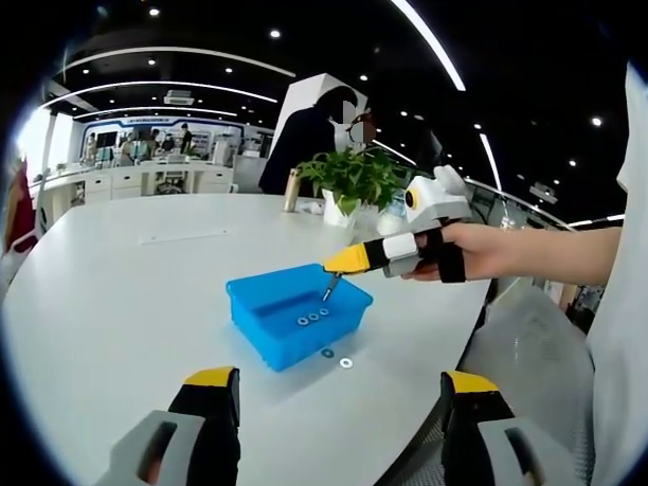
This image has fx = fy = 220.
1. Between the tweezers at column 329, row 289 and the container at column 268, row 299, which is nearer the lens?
the tweezers
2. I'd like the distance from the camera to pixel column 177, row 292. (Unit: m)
about 0.290 m
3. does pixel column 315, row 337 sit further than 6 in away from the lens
yes
